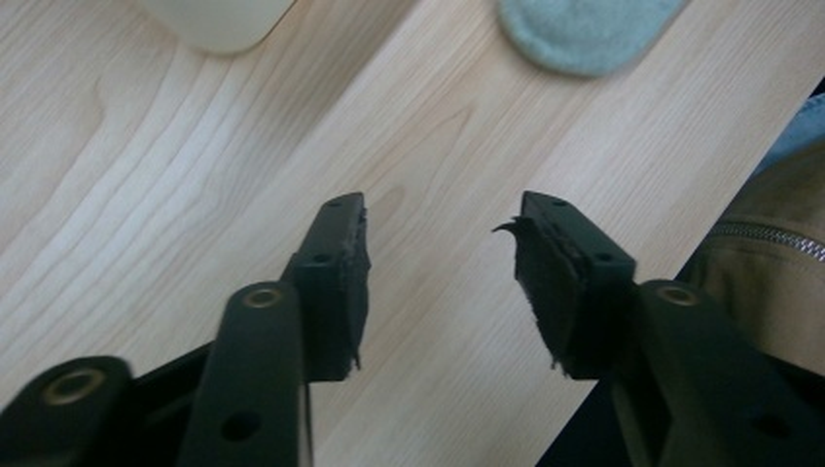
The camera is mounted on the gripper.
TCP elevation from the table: 0.08 m.
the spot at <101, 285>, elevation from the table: 0.00 m.
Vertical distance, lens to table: 0.19 m.
